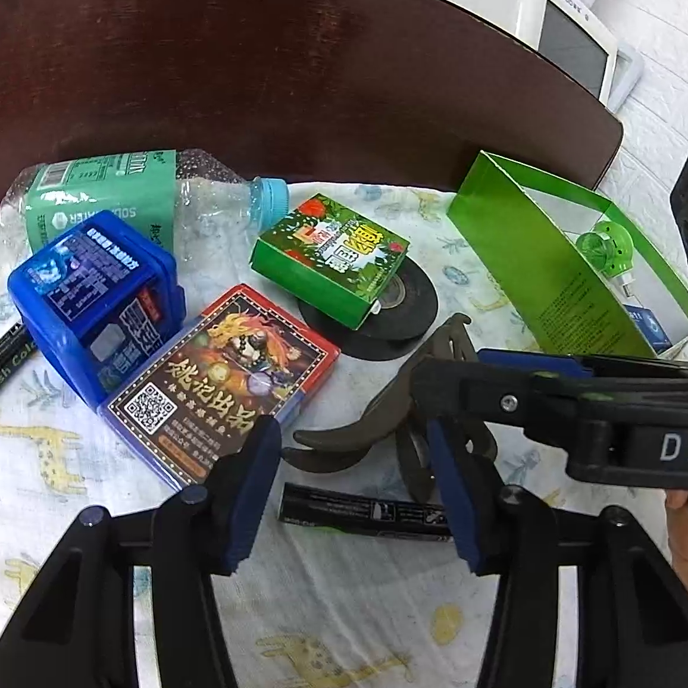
Is the green pack's pixel column index in the image higher than the bottle @ (140,205)'s?
Answer: yes
Scanning the photo bottom row first and moving up, which gets encountered earlier, the clip or the bottle @ (140,205)?
Answer: the clip
To push the blue box @ (98,294) off the nearer of the photo's left and right edges, which side of it do I poke, right or left?
Answer: right
Is this statement false or true: the green pack is not to the right of the bottle @ (140,205)?
Answer: false
Swinging the camera right or left would put the blue box @ (98,294) closer to the centre of view. Which is it?
Answer: left
